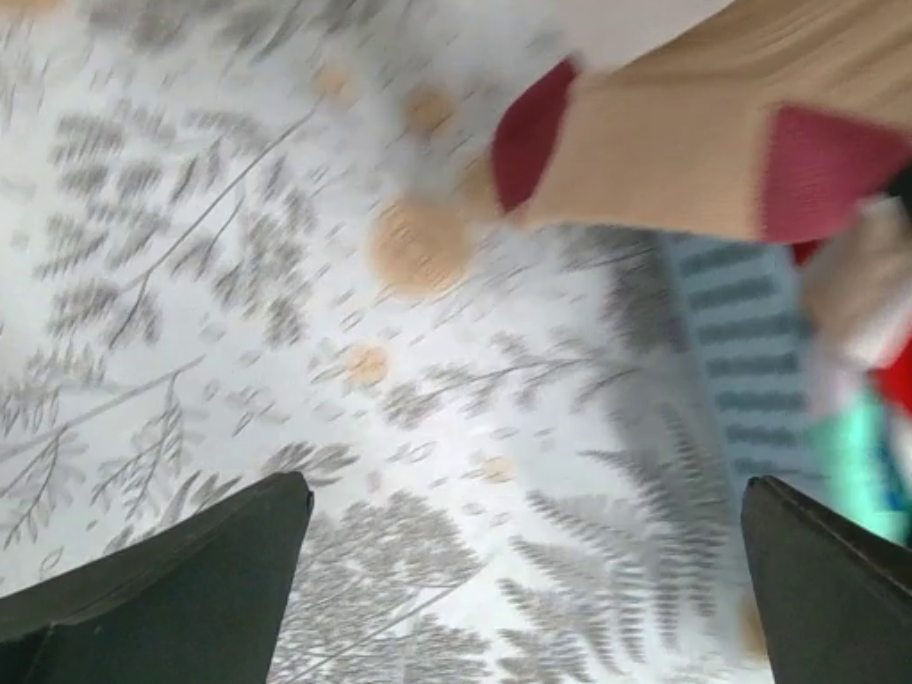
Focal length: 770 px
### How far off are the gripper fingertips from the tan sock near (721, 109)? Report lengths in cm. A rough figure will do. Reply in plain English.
The tan sock near (721, 109) is 11 centimeters away.

